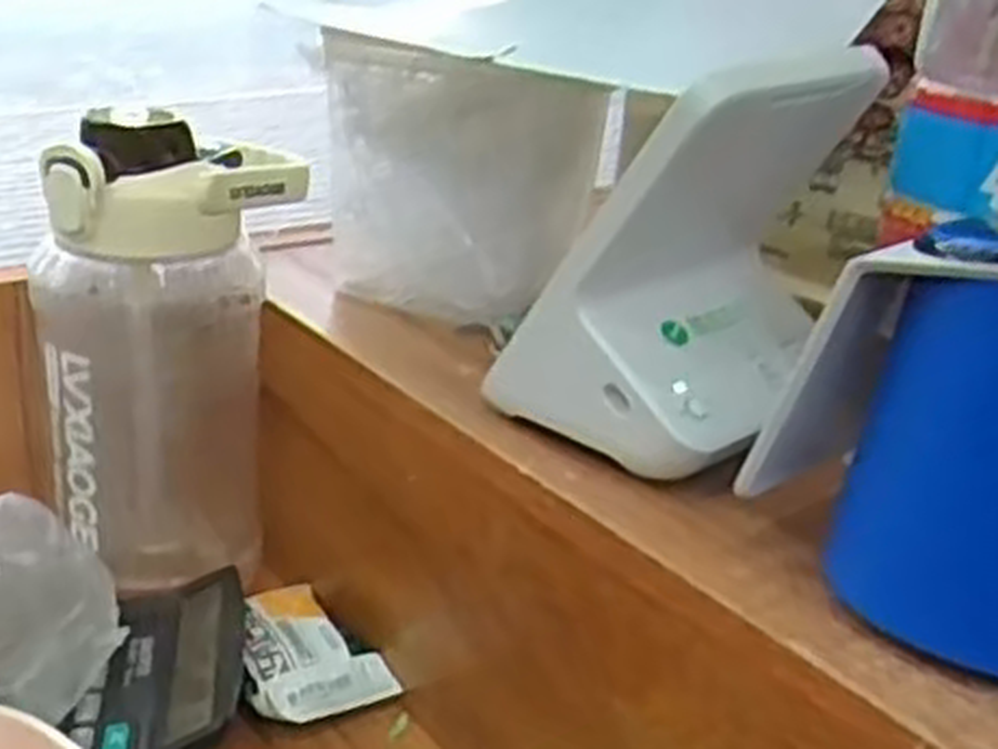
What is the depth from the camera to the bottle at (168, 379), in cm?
58.6
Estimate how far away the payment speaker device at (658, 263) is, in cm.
45.9
